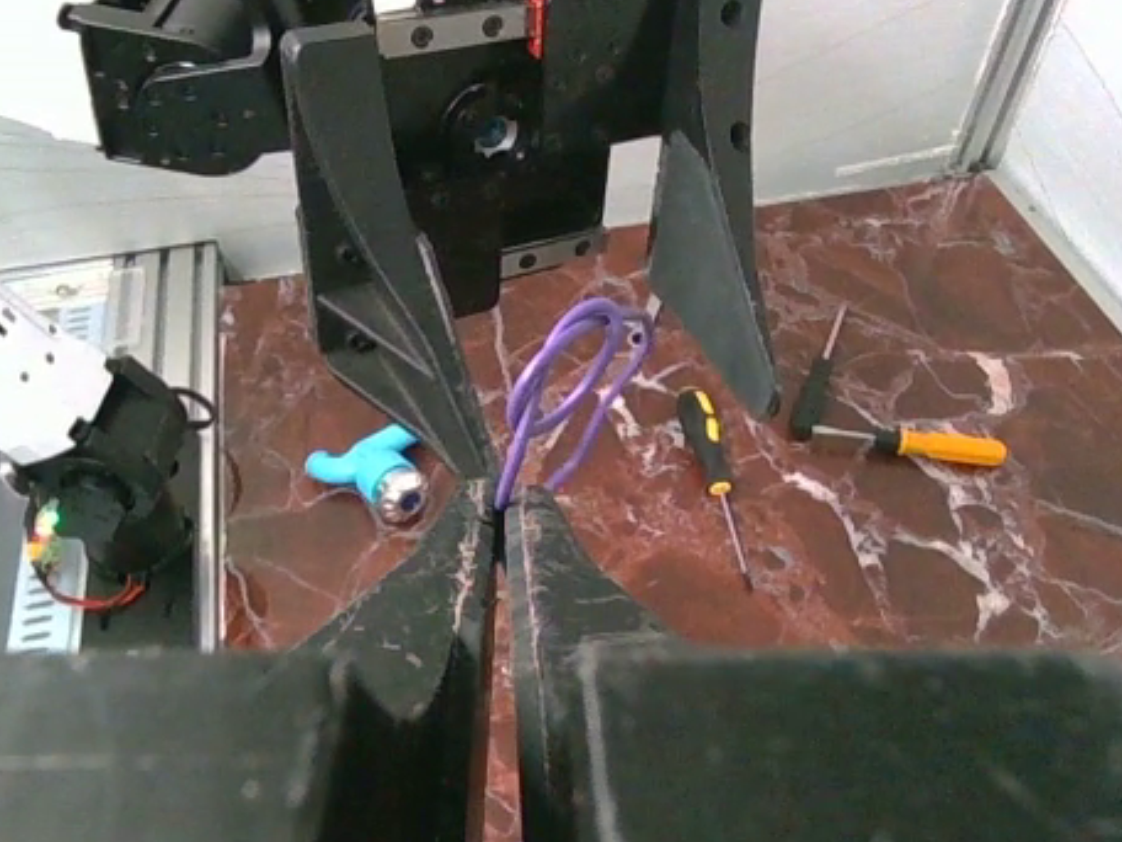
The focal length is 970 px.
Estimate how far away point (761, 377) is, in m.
0.268
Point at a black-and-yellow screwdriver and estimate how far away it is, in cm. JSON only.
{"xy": [697, 417], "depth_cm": 67.9}
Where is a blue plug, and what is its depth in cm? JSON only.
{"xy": [387, 478], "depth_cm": 63.9}
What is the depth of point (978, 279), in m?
0.792
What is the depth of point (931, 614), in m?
0.597
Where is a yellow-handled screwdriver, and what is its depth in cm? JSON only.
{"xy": [894, 441], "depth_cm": 67.0}
